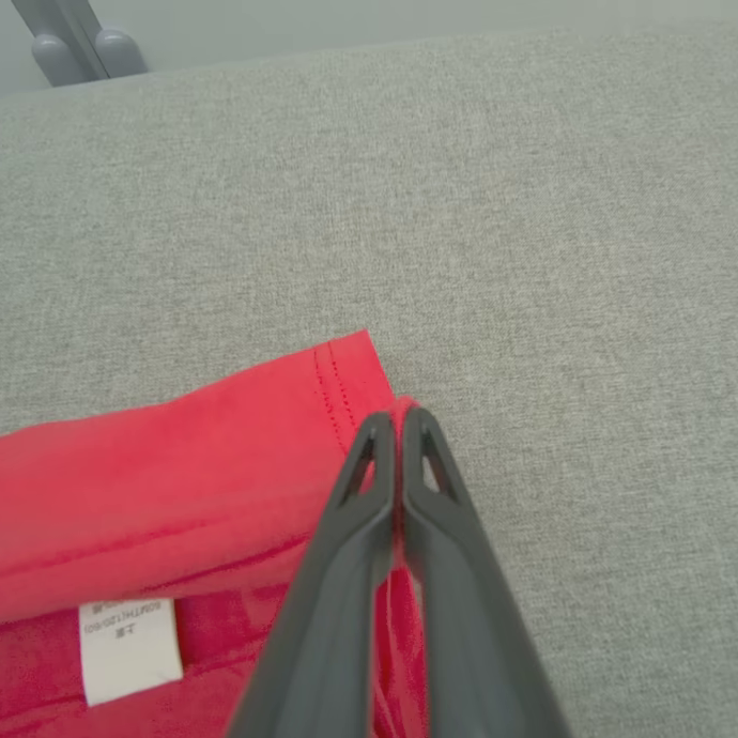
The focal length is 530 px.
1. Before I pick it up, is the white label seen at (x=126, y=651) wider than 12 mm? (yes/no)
yes
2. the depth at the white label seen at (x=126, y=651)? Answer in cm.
~14.7 cm
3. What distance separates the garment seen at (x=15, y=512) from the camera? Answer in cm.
~16.0 cm
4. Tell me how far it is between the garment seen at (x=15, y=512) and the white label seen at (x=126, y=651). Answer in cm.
~5.6 cm
